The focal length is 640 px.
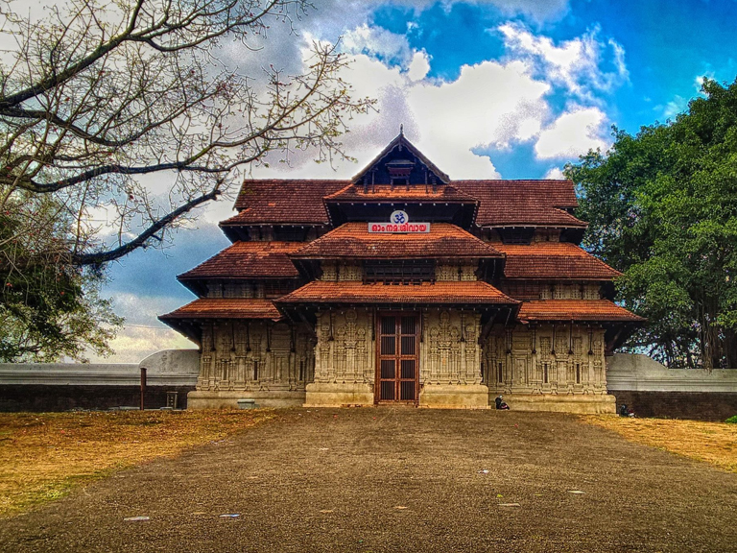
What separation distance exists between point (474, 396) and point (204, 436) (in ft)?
28.4

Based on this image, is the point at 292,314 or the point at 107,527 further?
the point at 292,314

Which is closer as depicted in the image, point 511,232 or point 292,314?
point 292,314

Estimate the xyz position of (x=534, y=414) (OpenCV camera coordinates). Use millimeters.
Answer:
(4603, 3804, 17547)

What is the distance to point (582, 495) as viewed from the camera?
300 inches

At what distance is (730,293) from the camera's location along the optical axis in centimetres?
2149

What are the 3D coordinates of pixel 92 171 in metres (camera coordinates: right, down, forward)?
(-4.13, -1.58, 9.92)

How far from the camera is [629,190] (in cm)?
2853

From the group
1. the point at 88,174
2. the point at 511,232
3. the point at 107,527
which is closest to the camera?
the point at 107,527

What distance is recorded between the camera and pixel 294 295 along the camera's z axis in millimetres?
19203

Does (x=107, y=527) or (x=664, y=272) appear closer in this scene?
(x=107, y=527)

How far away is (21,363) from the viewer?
76.5 feet

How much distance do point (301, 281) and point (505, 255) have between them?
24.4ft

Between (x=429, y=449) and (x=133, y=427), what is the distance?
728cm

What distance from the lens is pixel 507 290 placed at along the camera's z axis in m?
23.2

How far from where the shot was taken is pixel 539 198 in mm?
25923

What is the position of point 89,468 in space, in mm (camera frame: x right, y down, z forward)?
(-4030, 2790, 9582)

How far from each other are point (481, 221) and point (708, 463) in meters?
14.5

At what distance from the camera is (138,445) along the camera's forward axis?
39.5 ft

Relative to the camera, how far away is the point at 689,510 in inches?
277

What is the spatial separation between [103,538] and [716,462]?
32.1 feet

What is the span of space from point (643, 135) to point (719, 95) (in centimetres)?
510

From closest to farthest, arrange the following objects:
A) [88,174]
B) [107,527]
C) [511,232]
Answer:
[107,527] < [88,174] < [511,232]
